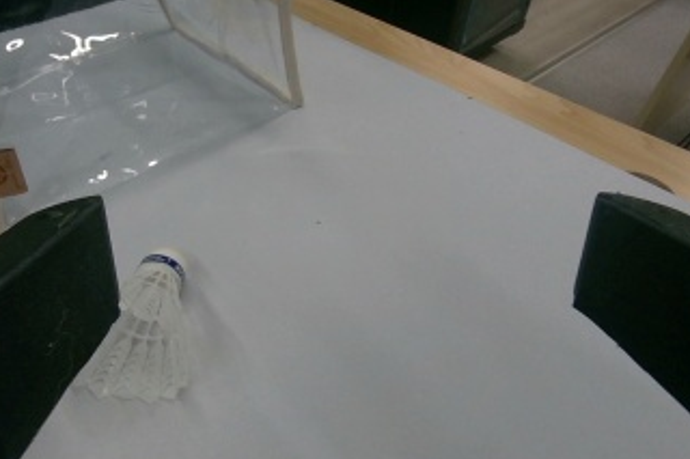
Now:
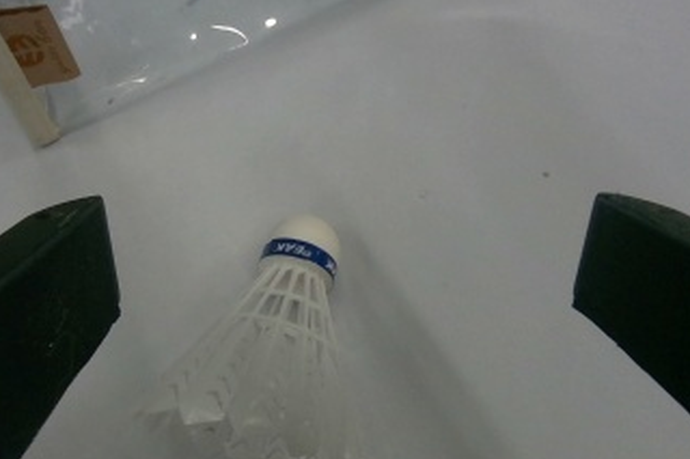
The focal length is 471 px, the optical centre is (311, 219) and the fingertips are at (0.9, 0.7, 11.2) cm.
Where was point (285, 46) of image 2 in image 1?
[161, 176]
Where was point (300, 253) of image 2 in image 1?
[158, 259]
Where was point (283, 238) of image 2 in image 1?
[149, 255]
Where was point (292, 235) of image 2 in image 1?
[154, 253]
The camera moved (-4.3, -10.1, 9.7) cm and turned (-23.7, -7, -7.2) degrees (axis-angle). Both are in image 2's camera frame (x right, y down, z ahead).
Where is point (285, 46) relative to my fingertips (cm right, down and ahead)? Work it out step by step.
In image 1: (161, 176)
Lens distortion: small
Corrected for the turn = (161, 176) rotated by (23.7, 7, 7.2) degrees = (227, -54)
Disparity in y = -54 - 46 = -100 px
Pixels from centre = -54 - 219 = -273 px
Depth = (focal length * move down - pixels from centre * move ahead) / disparity = (471 * (-10.1) - (-273) * 9.7) / (-100) = (-4757.1 - (-2648.1)) / (-100) = -2109 / (-100) = 21.1 cm
Right of the camera = (x - centre x) * depth / focal length = (285 - 311) * 21.1 / 471 = -1.2 cm
Down from the camera = (y - centre y) * depth / focal length = (46 - 219) * 21.1 / 471 = -7.8 cm
From the fingertips = (right, down, depth) - fingertips = (-1.2, -7.8, 21.1) - (0.9, 0.7, 11.2) = (-2.1, -8.5, 9.9) cm
Would the fingertips close on that exact spot? no
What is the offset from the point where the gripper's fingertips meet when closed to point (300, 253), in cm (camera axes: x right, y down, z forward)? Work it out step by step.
In image 1: (158, 259)
Lens distortion: small
Corrected for the turn = (158, 259) rotated by (23.7, 7, 7.2) degrees = (222, 43)
Disparity in y = 43 - 253 = -210 px
Pixels from centre = 43 - 219 = -176 px
Depth = (focal length * move down - pixels from centre * move ahead) / disparity = (471 * (-10.1) - (-176) * 9.7) / (-210) = (-4757.1 - (-1707.2)) / (-210) = -3049.9 / (-210) = 14.5 cm
Right of the camera = (x - centre x) * depth / focal length = (300 - 311) * 14.5 / 471 = -0.3 cm
Down from the camera = (y - centre y) * depth / focal length = (253 - 219) * 14.5 / 471 = 1.0 cm
From the fingertips = (right, down, depth) - fingertips = (-0.3, 1.0, 14.5) - (0.9, 0.7, 11.2) = (-1.2, 0.3, 3.3) cm
Would the fingertips close on that exact spot? no
